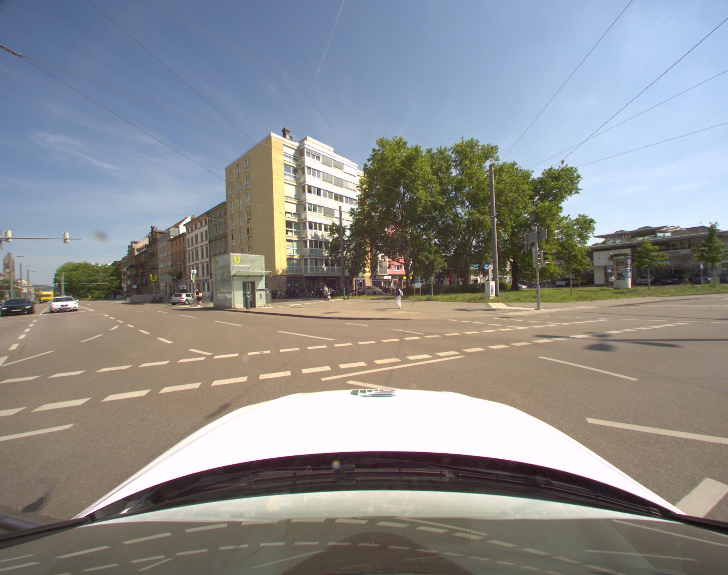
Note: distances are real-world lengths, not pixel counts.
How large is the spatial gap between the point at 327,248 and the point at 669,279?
52376 millimetres

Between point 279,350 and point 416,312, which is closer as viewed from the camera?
point 279,350

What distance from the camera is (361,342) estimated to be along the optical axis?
718cm

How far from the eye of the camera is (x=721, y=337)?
6.42 meters

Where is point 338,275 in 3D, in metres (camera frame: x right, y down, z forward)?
(-5.06, -1.72, 44.42)

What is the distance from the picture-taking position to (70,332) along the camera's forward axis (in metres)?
11.1

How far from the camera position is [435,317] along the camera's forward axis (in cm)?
1259

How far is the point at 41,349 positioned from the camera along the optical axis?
304 inches

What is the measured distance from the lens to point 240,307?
21.4 meters

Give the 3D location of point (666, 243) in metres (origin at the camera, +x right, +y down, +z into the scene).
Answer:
(54.31, -7.62, 49.70)

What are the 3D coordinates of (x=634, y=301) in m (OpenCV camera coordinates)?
(16.44, 0.94, 16.91)

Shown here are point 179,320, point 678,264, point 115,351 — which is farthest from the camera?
point 678,264

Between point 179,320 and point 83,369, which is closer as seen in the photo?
point 83,369

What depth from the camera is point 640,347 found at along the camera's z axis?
5736 millimetres

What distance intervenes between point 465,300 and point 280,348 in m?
16.3

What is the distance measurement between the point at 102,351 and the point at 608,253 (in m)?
67.8

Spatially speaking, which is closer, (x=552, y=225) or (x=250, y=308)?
(x=250, y=308)

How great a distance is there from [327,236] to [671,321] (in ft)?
127

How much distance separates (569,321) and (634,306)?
8.20m

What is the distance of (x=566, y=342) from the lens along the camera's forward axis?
6.46m

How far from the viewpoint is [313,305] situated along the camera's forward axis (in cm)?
2211

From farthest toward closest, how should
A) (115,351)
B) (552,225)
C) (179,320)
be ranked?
(552,225)
(179,320)
(115,351)

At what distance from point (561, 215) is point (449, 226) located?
626 inches
